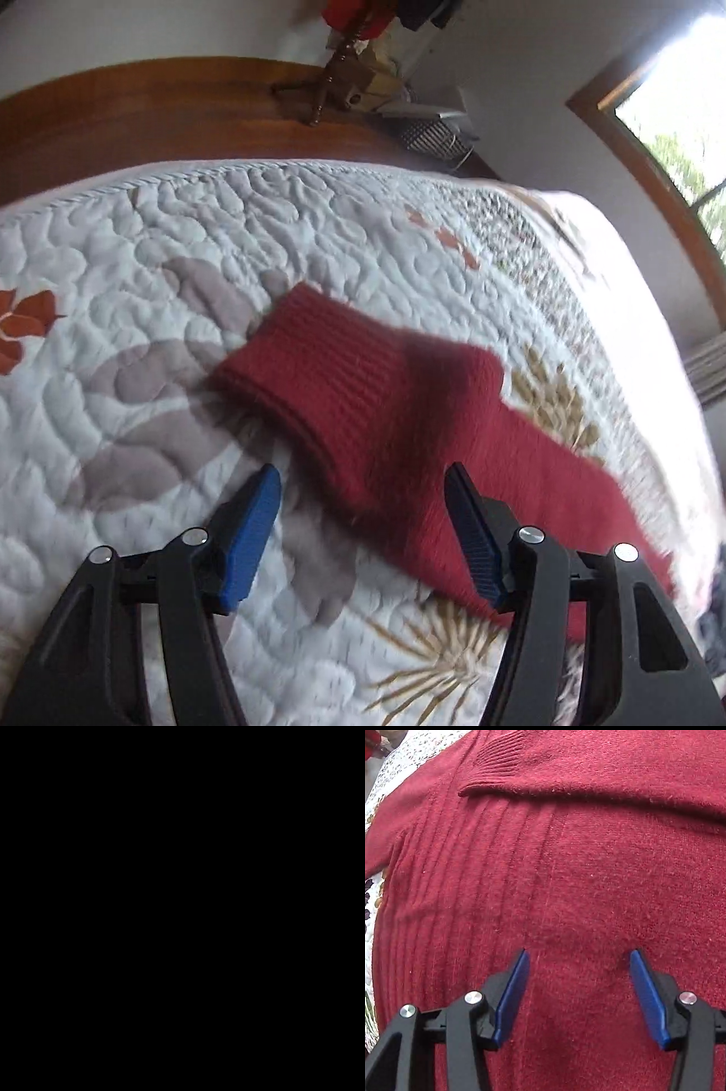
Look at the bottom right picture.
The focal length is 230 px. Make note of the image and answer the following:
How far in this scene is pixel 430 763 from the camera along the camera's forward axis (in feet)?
0.916

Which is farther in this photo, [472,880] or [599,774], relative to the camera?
[472,880]

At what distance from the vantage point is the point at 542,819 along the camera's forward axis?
0.151m

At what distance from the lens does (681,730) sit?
0.371ft

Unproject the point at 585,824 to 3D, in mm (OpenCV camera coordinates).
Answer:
(24, -53, 135)

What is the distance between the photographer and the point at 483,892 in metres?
0.165

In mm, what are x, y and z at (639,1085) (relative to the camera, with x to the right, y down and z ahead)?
(49, 104, 99)

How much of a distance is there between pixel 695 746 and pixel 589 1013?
0.626 feet

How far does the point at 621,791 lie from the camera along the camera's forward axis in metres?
0.127

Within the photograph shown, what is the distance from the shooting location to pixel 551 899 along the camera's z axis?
0.137 metres

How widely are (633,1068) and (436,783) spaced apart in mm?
345

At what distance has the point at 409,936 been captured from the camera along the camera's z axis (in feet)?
0.671

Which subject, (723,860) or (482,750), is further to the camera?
(482,750)

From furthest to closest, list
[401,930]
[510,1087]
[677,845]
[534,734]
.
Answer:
[401,930]
[534,734]
[510,1087]
[677,845]

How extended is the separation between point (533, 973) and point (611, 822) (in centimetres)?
10.2

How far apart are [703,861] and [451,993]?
0.197 m

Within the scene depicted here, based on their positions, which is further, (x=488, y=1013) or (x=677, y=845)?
(x=677, y=845)

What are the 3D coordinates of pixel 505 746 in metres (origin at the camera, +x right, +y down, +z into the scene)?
(-0.048, -0.167, 0.196)

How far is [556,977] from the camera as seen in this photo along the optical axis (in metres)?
0.131

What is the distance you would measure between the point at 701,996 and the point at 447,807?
275mm

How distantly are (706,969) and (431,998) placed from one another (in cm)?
20.9

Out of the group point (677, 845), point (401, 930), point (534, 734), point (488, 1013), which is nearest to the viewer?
point (488, 1013)

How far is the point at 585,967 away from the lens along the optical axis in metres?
0.123
